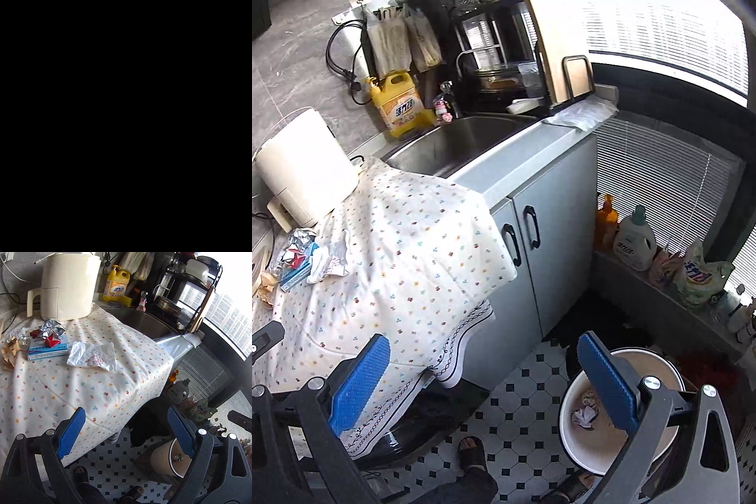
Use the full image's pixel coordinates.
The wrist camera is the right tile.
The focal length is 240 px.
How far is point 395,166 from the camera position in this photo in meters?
0.613

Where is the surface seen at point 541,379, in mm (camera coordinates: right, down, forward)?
(181, 580, 973)

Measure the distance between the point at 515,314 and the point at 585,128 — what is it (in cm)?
51.4

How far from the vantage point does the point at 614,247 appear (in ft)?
2.747

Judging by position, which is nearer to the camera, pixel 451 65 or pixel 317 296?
pixel 317 296

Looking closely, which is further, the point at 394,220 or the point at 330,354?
the point at 394,220

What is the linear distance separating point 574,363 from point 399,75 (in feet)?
4.366

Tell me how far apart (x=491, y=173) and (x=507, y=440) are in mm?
1049

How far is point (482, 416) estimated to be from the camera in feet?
2.957

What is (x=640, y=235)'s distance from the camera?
0.708 metres

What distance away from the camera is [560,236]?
63.1 cm

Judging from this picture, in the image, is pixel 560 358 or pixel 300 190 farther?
pixel 560 358

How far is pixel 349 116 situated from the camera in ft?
1.836

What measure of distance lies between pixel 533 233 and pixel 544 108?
0.967 feet

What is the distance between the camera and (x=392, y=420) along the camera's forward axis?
16.40 inches

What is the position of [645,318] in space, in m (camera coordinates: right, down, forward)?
(0.629, 0.277, 0.888)

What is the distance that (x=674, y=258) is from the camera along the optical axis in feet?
2.128
